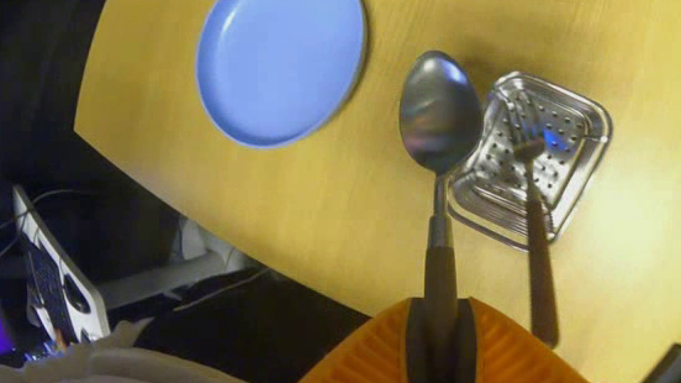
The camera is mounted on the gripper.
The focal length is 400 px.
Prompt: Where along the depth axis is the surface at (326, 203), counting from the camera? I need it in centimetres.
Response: 38.7 cm

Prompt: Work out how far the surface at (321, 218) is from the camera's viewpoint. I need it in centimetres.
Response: 39.4 cm

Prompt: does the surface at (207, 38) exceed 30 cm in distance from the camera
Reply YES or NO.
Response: YES

